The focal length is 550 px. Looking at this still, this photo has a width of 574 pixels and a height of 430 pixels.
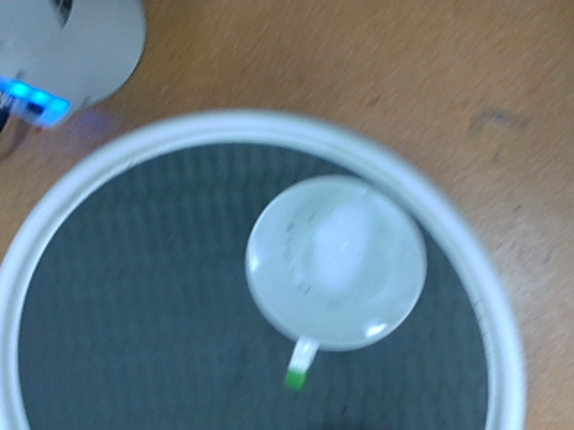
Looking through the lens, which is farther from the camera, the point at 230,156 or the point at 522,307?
the point at 522,307

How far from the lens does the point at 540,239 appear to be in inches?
18.11

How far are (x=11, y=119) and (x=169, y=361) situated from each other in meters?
0.328

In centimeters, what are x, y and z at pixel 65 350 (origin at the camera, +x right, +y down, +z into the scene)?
(-13.7, 8.1, 32.9)

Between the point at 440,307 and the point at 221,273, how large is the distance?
12.4 cm

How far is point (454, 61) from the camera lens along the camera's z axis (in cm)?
47.3

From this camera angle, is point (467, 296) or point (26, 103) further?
point (26, 103)

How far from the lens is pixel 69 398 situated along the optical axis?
32.8 cm

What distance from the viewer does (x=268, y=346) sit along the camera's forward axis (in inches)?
12.29

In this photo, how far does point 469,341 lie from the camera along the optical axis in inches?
11.61

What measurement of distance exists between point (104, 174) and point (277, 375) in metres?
0.153

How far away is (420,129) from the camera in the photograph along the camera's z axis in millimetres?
474

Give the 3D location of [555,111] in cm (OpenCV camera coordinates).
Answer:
(21.6, -8.6, 46.2)

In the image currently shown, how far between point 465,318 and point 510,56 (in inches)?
10.68

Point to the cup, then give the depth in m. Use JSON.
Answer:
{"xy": [338, 260], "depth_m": 0.297}

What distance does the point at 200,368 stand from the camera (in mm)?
318

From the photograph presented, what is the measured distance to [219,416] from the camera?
31.6cm
